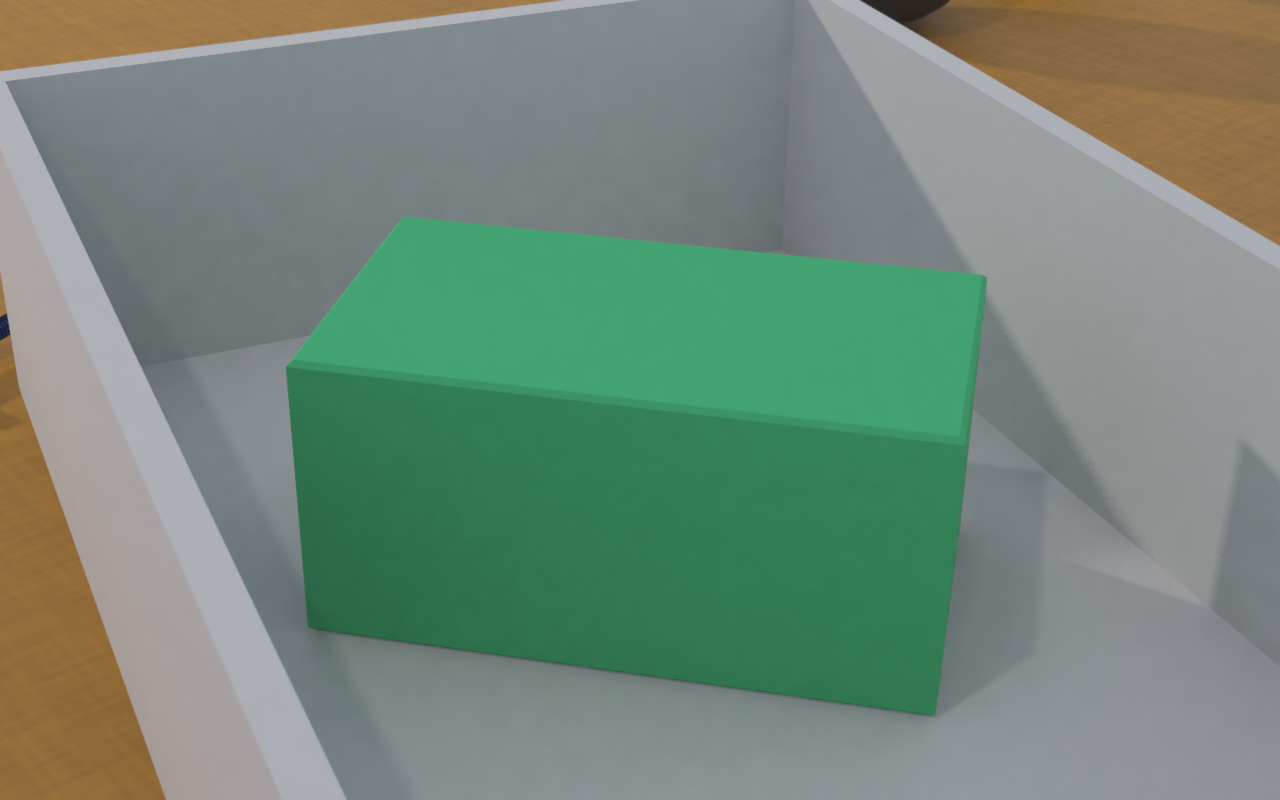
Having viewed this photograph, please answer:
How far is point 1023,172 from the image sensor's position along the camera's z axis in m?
0.406

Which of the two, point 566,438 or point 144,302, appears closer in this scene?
point 566,438

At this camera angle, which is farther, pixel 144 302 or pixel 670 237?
pixel 670 237

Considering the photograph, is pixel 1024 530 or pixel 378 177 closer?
pixel 1024 530

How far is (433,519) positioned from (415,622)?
0.077ft

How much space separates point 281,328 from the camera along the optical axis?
0.465 m

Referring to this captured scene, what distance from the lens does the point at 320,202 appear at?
0.455m

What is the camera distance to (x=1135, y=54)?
26.01 inches

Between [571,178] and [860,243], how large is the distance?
7.2cm

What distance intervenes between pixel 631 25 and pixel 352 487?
0.165 metres

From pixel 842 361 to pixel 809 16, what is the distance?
0.530ft

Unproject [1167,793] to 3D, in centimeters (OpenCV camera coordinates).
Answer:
(8.8, 6.6, 32.9)

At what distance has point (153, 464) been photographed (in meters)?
0.279

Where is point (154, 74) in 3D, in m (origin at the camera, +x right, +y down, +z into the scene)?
(-0.105, -0.070, 0.425)

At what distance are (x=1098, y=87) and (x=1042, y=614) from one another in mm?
303

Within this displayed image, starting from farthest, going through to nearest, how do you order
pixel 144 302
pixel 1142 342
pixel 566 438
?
1. pixel 144 302
2. pixel 1142 342
3. pixel 566 438

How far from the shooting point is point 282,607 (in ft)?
1.222

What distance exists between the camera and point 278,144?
0.444 m

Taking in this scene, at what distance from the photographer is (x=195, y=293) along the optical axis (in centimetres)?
45.2

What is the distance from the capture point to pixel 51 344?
361 millimetres

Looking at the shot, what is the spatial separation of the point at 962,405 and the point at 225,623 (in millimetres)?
136

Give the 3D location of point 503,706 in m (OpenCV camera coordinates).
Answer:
(-0.024, 0.054, 0.347)

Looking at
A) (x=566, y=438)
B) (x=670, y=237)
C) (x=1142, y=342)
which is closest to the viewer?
(x=566, y=438)
